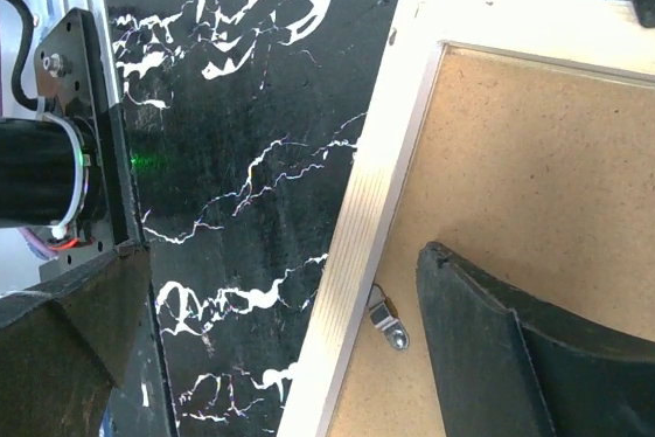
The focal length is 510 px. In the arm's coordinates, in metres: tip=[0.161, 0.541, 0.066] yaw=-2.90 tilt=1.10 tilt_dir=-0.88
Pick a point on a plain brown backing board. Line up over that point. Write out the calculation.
Plain brown backing board: pixel (605, 185)
Going straight down, the gripper lands at: (335, 247)
Gap right in the picture ≈ 0.079 m
Gap up in the picture ≈ 0.017 m
Picture right, in the arm's axes = (cos(yaw), sin(yaw)) = (cos(-2.90), sin(-2.90)) = (-0.971, -0.239)
Picture up, in the arm's axes = (-sin(yaw), cos(yaw)) = (0.239, -0.971)
Move = gap right * picture right + gap up * picture up = 0.079 * (-0.971, -0.239) + 0.017 * (0.239, -0.971) = (-0.073, -0.035) m
New position = tip + move = (0.161, 0.541) + (-0.073, -0.035) = (0.088, 0.506) m
Distance to move = sqrt((-0.073)^2 + (-0.035)^2) = 0.081 m
Already lined up (within 0.02 m)? 0.081 >= 0.02, so no
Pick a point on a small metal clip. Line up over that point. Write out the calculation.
Small metal clip: pixel (385, 320)
Going straight down, the gripper lands at: (335, 247)
Gap right in the picture ≈ 0.014 m
Gap up in the picture ≈ -0.023 m
Picture right, in the arm's axes = (cos(yaw), sin(yaw)) = (cos(-2.90), sin(-2.90)) = (-0.971, -0.239)
Picture up, in the arm's axes = (-sin(yaw), cos(yaw)) = (0.239, -0.971)
Move = gap right * picture right + gap up * picture up = 0.014 * (-0.971, -0.239) + (-0.023) * (0.239, -0.971) = (-0.019, 0.019) m
New position = tip + move = (0.161, 0.541) + (-0.019, 0.019) = (0.142, 0.560) m
Distance to move = sqrt((-0.019)^2 + 0.019^2) = 0.027 m
Already lined up (within 0.02 m)? 0.027 >= 0.02, so no
